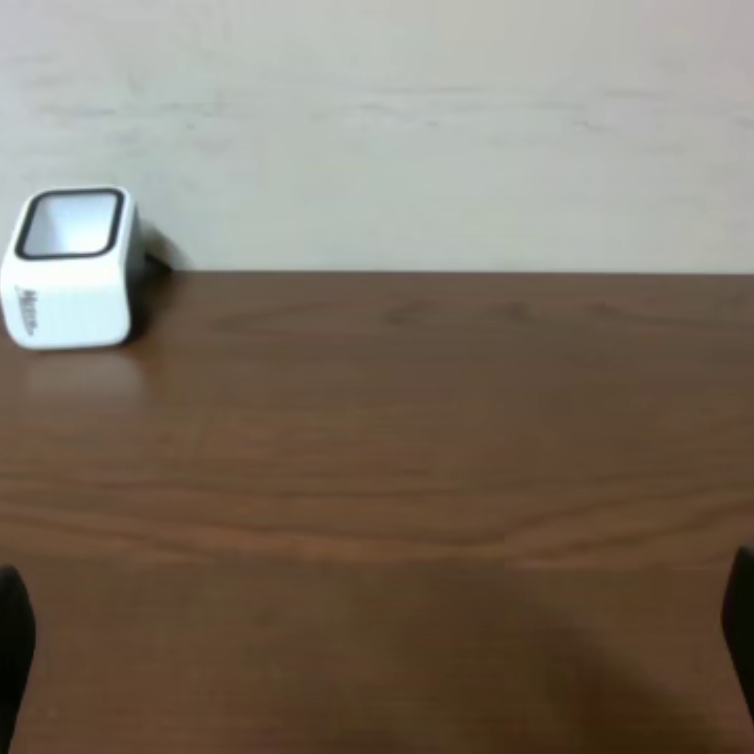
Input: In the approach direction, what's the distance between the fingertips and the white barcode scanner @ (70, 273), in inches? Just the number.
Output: 15.0
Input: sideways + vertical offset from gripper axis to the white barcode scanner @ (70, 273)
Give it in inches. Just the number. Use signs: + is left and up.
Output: [+8.1, -2.3]
